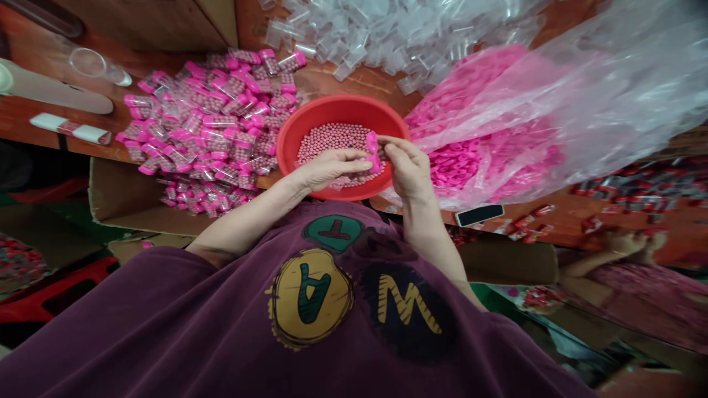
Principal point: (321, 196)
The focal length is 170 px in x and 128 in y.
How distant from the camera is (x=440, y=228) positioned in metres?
0.28

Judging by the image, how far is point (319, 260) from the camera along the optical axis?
0.569 ft

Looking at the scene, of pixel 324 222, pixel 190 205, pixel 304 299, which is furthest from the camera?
pixel 190 205

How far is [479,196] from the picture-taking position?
496 mm

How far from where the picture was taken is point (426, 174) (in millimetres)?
253

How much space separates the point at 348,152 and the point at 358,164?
3.5cm

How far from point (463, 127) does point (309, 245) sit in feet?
1.57

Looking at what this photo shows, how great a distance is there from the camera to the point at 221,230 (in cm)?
26.1

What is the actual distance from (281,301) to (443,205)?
1.992ft

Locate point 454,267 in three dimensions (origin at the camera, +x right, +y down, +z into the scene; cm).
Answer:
(20.8, 14.8, 27.3)

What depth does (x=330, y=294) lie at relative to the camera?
0.519ft

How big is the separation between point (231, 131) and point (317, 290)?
442 mm

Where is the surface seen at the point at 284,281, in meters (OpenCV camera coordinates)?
(-0.030, 0.092, 0.142)

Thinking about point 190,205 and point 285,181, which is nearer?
point 285,181

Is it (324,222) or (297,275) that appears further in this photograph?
(324,222)

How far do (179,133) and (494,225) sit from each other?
111.3cm

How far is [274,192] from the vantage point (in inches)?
10.58

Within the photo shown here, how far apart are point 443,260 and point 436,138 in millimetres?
365

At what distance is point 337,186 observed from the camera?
53.0 centimetres

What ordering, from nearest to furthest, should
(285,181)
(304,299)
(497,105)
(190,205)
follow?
(304,299)
(285,181)
(497,105)
(190,205)

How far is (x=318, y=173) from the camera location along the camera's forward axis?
0.26 meters

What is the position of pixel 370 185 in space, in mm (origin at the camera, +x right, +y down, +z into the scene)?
(140, -41, 503)

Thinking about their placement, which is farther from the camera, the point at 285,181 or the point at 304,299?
the point at 285,181
